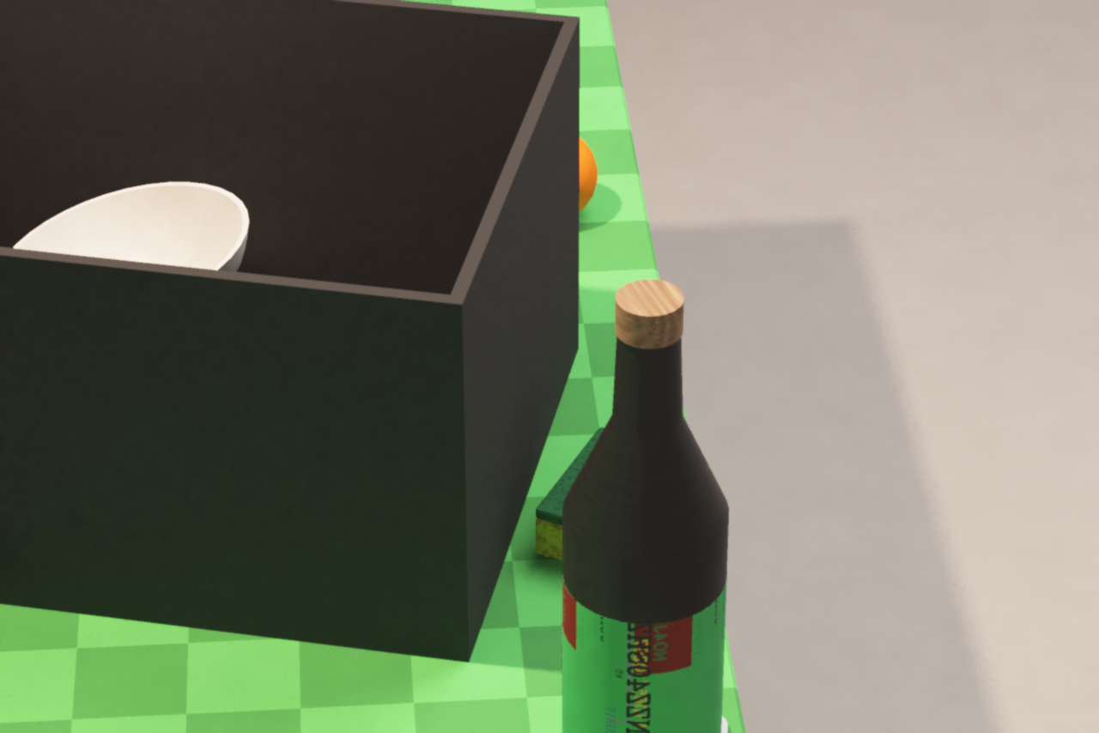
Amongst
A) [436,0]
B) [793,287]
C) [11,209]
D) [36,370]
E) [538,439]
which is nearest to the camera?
[36,370]

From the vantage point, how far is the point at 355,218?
1936mm

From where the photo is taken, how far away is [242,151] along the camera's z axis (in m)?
1.926

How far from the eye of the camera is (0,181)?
1972 mm

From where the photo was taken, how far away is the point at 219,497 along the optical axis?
5.553 feet

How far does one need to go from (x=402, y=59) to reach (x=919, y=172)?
168.6 centimetres

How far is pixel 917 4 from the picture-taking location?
149.68 inches

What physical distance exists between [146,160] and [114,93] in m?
0.046

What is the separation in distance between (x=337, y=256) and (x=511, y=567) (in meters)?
0.261

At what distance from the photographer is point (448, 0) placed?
7.649 ft

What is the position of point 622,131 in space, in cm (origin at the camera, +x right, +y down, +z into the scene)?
(4.8, -15.4, 217.8)

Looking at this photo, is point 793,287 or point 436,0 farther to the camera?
point 793,287

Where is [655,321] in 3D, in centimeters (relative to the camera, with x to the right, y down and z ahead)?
(4.6, -2.0, 144.2)

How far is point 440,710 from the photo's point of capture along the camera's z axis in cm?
168.8

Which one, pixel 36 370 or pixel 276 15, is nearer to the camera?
pixel 36 370

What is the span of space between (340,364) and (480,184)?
0.985ft

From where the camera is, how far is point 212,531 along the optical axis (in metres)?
1.706
